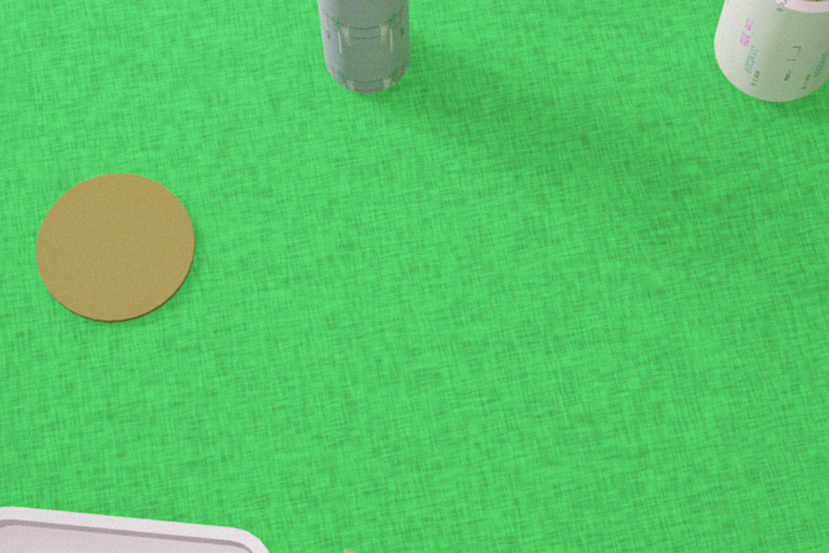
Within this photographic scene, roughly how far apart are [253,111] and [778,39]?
0.319m

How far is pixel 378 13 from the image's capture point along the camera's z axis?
104.8 centimetres

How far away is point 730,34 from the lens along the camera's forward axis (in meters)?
1.101

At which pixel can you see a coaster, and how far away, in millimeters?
[115,247], 1105 millimeters

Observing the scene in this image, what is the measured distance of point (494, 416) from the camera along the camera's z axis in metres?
1.070

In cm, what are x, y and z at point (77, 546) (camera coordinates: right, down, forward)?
(-19.0, 15.2, 104.2)

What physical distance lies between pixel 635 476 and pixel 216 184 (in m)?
0.307

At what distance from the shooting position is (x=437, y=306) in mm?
1094

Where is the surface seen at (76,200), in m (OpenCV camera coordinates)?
(-0.204, -0.046, 1.116)

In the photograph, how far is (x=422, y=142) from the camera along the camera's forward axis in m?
1.131

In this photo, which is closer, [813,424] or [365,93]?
[813,424]

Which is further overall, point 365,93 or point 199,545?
point 365,93

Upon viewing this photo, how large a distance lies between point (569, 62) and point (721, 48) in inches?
3.68

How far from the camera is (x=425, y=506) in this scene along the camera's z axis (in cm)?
105.1

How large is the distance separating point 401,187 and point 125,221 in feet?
0.549

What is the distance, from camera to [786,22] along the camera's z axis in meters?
1.042

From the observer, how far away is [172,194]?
1.116 meters
